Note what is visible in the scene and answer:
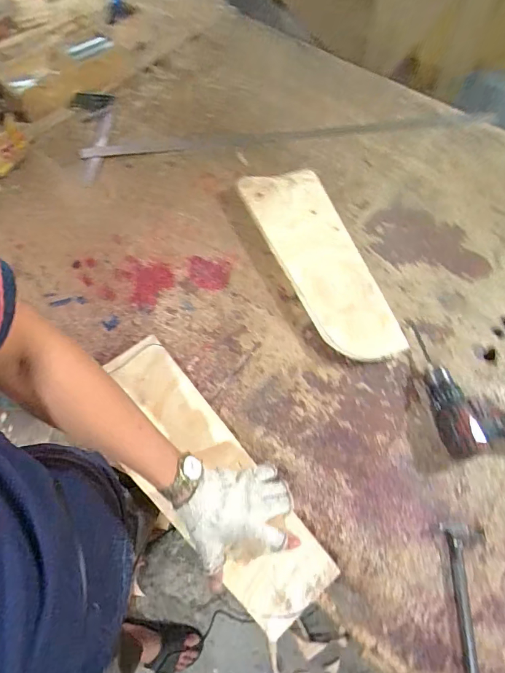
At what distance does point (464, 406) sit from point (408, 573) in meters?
0.24

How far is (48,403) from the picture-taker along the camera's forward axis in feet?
1.18

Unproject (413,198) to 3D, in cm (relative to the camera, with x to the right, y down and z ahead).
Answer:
(32.6, -27.9, 78.8)

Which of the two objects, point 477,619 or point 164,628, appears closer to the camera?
point 477,619

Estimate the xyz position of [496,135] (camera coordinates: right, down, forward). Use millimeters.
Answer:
(509, -419, 812)

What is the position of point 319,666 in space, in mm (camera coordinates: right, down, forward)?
(180, 884, 1044)

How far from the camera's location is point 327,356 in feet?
2.15

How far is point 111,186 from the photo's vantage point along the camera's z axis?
82.5cm

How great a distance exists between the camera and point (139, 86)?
0.96 m

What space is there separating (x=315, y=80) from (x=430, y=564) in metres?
1.01

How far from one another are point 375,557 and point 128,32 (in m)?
1.25

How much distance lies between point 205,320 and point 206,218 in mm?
226

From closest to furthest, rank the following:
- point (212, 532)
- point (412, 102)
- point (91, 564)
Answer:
point (91, 564)
point (212, 532)
point (412, 102)

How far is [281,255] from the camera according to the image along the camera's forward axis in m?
0.70

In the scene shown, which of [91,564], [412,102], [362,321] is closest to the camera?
[91,564]

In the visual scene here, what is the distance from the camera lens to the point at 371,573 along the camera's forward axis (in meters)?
0.53

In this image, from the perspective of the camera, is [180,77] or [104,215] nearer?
[104,215]

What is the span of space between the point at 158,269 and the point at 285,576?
536 mm

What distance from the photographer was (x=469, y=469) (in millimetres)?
583

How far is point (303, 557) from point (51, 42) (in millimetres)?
1206

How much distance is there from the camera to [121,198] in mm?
809

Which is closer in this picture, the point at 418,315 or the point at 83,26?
the point at 418,315

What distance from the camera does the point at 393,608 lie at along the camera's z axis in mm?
509
